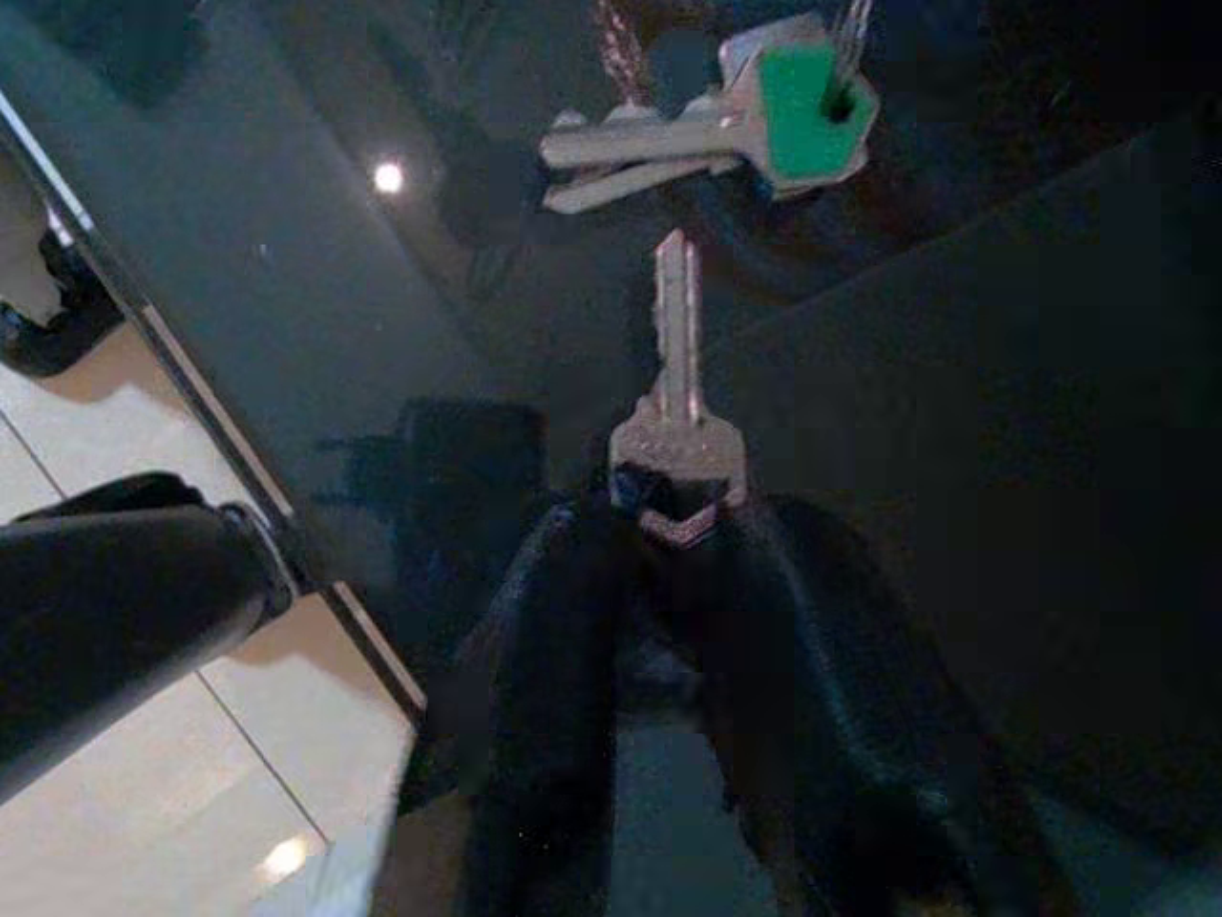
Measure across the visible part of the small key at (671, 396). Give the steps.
Real span ≈ 4.5 cm
Edges: (656, 251), (687, 545)
Span in the image = √((687 − 656)² + (545 − 251)²) = 296 px
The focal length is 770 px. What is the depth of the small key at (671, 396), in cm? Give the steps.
Depth = focal length × real span ÷ span in the image = 770 × 4.5 ÷ 296 = 11.7 cm
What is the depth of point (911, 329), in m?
0.131
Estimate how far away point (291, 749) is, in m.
0.791
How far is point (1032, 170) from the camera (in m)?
0.136
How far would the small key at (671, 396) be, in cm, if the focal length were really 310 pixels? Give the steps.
Depth = focal length × real span ÷ span in the image = 310 × 4.5 ÷ 296 = 4.7 cm
